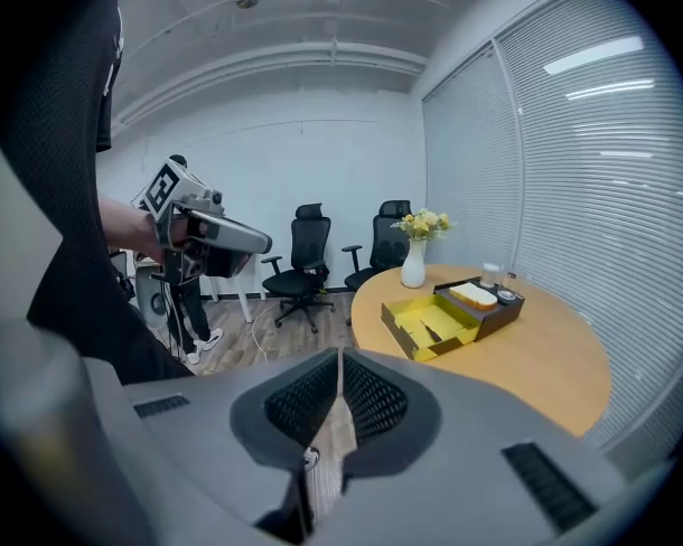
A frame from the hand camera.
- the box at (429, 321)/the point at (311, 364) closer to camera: the point at (311, 364)
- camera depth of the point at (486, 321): 34.9 centimeters
